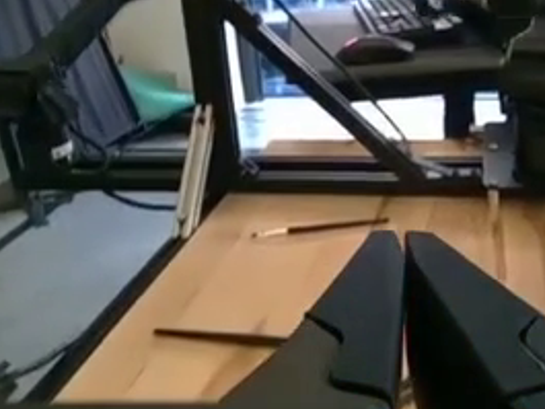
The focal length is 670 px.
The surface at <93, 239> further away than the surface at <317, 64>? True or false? true
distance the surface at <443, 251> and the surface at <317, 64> 98.0cm
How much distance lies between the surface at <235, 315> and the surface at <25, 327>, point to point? 173.3cm
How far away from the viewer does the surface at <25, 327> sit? 212.7cm
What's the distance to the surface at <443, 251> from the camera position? 9.3cm
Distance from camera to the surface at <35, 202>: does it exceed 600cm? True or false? false
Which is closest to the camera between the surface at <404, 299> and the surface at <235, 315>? the surface at <404, 299>
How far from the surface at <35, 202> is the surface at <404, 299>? 310.7cm
